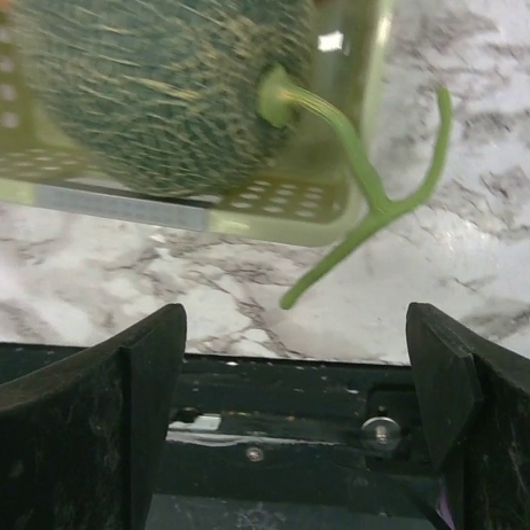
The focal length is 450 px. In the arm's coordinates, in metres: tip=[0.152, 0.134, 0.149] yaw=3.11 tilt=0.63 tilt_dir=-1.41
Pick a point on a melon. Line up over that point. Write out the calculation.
Melon: pixel (147, 70)
Where the gripper would land: (315, 265)
Offset right in the picture ≈ -0.048 m
Offset up in the picture ≈ 0.078 m
Picture right, in the arm's axes = (cos(yaw), sin(yaw)) = (cos(3.11), sin(3.11)) = (-1.000, 0.032)
Picture up, in the arm's axes = (-sin(yaw), cos(yaw)) = (-0.032, -1.000)
Move = offset right × picture right + offset up × picture up = -0.048 × (-1.000, 0.032) + 0.078 × (-0.032, -1.000) = (0.046, -0.080) m
New position = tip + move = (0.152, 0.134) + (0.046, -0.080) = (0.198, 0.054) m
Length of the move = √(0.046² + (-0.080)²) = 0.092 m
Lined up before moving (within 0.02 m)? 0.092 ≥ 0.02, so no
